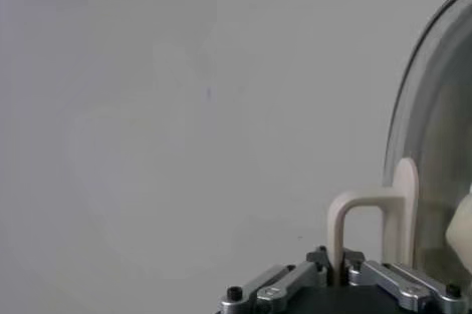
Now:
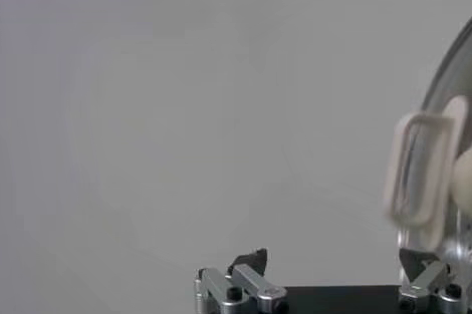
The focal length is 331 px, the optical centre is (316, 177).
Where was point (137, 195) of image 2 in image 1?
[123, 269]
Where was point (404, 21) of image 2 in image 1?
[373, 22]
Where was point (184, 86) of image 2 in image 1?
[146, 145]
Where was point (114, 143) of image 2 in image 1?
[88, 220]
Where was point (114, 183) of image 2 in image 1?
[97, 260]
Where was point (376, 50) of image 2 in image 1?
[347, 62]
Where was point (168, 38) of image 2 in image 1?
[117, 97]
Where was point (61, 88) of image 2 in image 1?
[18, 173]
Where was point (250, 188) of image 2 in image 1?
[240, 239]
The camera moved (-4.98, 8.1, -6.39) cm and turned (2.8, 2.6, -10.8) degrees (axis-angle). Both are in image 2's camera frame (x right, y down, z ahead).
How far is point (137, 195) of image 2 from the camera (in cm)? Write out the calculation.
Same point in image 1: (123, 269)
Lens distortion: small
Without the rotation = (123, 269) rotated by (-2.8, -2.6, 10.8) degrees = (84, 248)
Parallax in x = 84 - 137 = -53 px
Pixels from centre = 84 - 316 = -232 px
Depth = (focal length * move right - pixels from centre * move ahead) / parallax = (331 * (-4.98) - (-232) * (-6.39)) / (-53) = (-1648.38 - 1482.48) / (-53) = -3130.86 / (-53) = 59.1 cm
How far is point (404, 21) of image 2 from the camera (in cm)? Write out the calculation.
Same point in image 1: (373, 22)
Lens distortion: small
Without the rotation = (373, 22) rotated by (-2.8, -2.6, 10.8) degrees = (382, 54)
Parallax in y = 54 - 21 = 33 px
Pixels from centre = 54 - 177 = -123 px
Depth = (focal length * move down - pixels from centre * move ahead) / parallax = (331 * 8.1 - (-123) * (-6.39)) / 33 = (2681.1 - 785.97) / 33 = 1895.13 / 33 = 57.4 cm
